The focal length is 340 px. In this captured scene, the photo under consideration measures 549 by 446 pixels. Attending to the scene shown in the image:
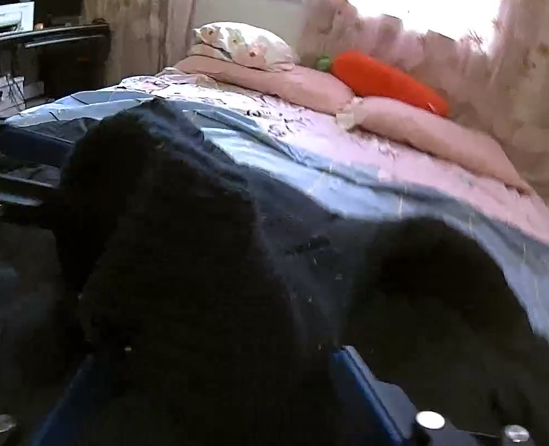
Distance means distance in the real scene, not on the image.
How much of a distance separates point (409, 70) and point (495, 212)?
31.20 inches

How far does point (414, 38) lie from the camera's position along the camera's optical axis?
3.801 feet

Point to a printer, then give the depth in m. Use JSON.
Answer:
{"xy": [3, 21], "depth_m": 0.965}

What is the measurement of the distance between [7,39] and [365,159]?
5.026 ft

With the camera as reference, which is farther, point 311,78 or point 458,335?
point 311,78

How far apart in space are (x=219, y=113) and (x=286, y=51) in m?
0.605

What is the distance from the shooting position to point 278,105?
105.0cm

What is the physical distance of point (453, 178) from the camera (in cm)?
85.6

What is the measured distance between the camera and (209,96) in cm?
94.5

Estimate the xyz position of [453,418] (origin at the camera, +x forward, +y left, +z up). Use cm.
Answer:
(19.1, -13.7, -13.3)

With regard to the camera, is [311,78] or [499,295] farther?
[311,78]

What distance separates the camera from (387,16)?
45.46 inches

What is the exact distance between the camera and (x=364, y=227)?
0.313 m

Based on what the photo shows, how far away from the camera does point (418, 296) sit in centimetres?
29.6

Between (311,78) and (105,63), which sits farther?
(105,63)

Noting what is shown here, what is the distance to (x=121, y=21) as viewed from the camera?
142.7 cm

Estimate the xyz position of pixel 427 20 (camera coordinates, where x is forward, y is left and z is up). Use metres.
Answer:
(1.096, -0.648, 0.827)

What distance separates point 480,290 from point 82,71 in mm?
1956
